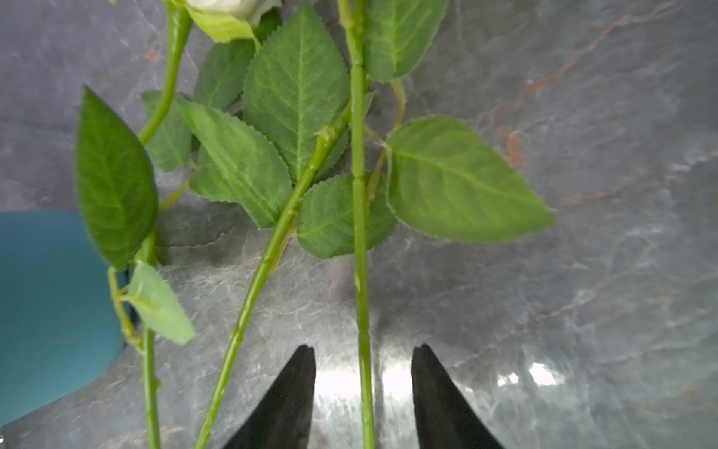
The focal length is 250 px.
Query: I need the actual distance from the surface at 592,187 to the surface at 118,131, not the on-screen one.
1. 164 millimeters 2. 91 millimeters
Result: 1
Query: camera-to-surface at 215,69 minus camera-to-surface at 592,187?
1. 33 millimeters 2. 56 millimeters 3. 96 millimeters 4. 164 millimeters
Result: 1
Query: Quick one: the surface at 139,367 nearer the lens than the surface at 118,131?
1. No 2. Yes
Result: 1
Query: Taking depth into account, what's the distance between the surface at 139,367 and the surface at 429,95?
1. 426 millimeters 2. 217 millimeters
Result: 2
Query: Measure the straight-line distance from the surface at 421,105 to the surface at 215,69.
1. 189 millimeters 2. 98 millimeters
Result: 2
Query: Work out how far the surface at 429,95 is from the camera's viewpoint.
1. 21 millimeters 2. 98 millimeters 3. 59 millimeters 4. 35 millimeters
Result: 2
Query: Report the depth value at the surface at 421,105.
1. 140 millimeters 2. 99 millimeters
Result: 2
